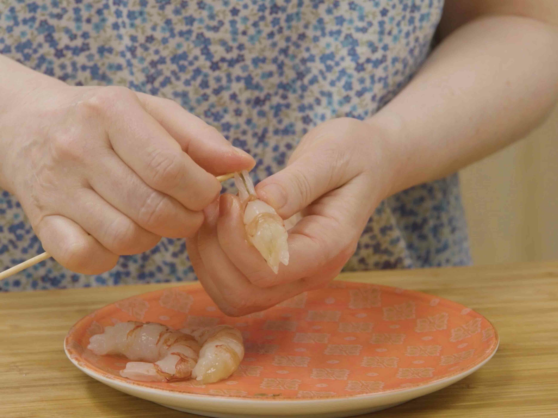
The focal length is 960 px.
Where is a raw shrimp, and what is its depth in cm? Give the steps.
Pixel: (148, 350)
Endpoints: (91, 337), (196, 361)
Apparent span = sqrt((196 - 91)^2 + (361 - 337)^2) = 108 px
Real span ≈ 5.5 cm
Depth = focal length * real span / apparent span = 960 * 5.5 / 108 = 48.9 cm
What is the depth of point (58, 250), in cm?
46.5
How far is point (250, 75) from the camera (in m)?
0.666
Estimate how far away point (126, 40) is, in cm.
65.1
